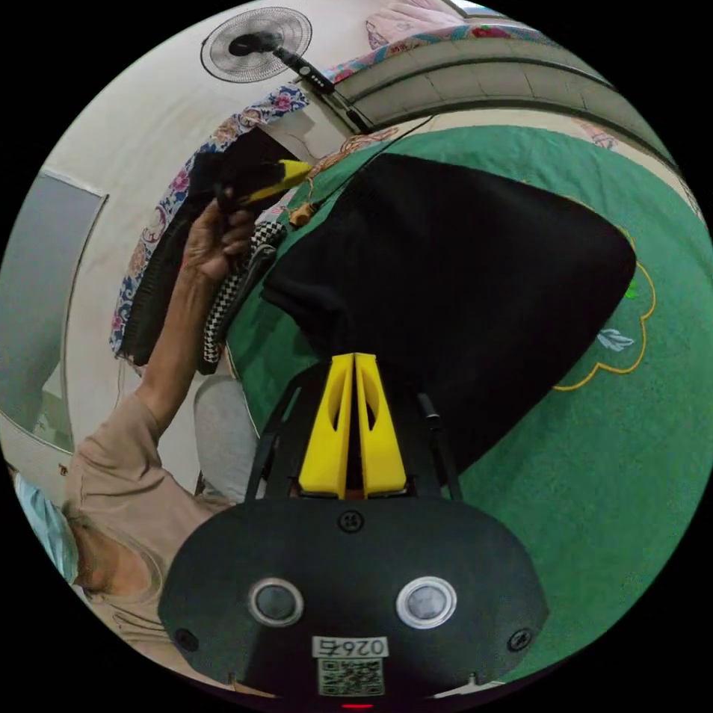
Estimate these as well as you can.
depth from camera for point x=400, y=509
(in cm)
4.5 cm
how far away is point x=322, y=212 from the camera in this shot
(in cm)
49.4 cm
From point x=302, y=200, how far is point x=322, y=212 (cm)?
26.2 cm
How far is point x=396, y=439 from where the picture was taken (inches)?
2.8 in
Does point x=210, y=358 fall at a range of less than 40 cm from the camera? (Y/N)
N
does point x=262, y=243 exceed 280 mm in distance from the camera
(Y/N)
Y
